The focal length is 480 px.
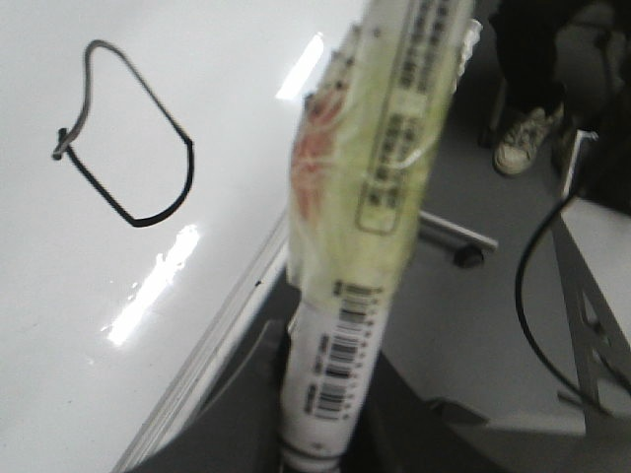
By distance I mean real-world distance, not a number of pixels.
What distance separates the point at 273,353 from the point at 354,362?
23mm

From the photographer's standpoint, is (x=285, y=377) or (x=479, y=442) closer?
(x=285, y=377)

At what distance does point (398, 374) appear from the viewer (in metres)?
0.088

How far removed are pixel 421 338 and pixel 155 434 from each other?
1034mm

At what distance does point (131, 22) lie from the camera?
10.61 inches

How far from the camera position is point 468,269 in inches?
51.14

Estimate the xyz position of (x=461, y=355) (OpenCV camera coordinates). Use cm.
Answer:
(35.1, 33.3, 117.5)

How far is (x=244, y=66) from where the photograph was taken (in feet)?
1.009

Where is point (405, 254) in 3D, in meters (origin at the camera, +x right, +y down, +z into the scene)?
(0.014, 0.006, 0.075)

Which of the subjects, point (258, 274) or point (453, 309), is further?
point (453, 309)

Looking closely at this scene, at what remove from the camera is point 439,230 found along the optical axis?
1.356 m

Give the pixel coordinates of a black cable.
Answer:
(520, 297)

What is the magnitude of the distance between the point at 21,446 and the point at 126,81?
17.8 cm

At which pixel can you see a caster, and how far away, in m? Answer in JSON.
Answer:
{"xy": [465, 258], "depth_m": 1.313}

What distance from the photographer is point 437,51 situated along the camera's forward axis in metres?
0.066

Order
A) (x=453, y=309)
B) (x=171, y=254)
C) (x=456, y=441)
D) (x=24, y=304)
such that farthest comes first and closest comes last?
(x=453, y=309)
(x=171, y=254)
(x=24, y=304)
(x=456, y=441)

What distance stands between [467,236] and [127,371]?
1214mm

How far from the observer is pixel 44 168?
0.229 meters

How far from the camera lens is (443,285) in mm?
1271

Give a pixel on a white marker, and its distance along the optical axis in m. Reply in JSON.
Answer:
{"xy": [335, 345], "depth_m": 0.075}
